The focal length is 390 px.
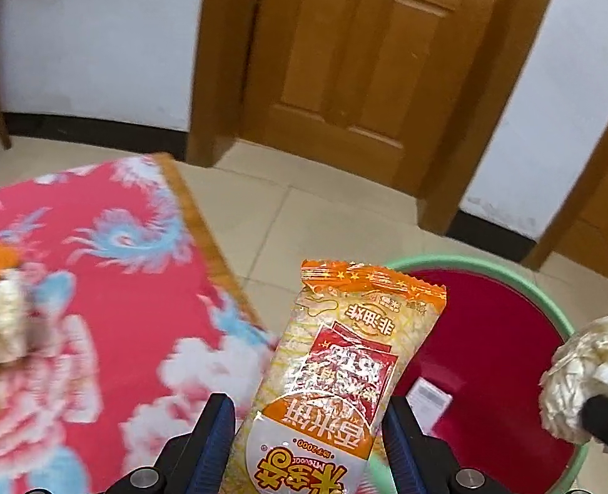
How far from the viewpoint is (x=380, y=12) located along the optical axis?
3.808 ft

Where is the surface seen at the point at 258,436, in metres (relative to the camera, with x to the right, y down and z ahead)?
(-0.013, 0.052, 0.098)

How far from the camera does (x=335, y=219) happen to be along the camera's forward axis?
1.304 metres

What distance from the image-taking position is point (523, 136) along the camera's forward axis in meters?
1.075

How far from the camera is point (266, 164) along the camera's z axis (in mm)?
1485

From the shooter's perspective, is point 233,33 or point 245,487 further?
point 233,33

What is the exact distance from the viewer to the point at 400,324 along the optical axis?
0.118 m

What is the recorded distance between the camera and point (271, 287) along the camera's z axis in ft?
3.361

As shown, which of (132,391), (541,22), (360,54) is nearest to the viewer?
(132,391)

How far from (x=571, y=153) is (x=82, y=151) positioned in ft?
5.976

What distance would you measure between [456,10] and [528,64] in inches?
12.89

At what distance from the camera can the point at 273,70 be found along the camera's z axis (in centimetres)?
138.6

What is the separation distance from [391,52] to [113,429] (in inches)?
54.84

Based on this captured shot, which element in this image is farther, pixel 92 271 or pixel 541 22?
pixel 541 22

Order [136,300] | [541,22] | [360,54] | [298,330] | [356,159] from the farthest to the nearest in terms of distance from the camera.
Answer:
[356,159]
[360,54]
[541,22]
[136,300]
[298,330]

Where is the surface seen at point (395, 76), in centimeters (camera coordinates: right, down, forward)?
(32.4, -63.0, 128.7)

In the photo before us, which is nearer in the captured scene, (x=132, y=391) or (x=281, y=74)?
(x=132, y=391)

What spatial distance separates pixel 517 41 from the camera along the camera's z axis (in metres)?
0.894

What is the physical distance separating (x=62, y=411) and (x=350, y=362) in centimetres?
16.0

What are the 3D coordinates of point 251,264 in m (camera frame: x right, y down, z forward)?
(-0.145, 0.047, 1.073)

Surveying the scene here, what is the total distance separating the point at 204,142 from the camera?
134.3 centimetres

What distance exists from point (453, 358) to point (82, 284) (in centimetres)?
38.5

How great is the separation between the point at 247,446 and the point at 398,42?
1.403 meters
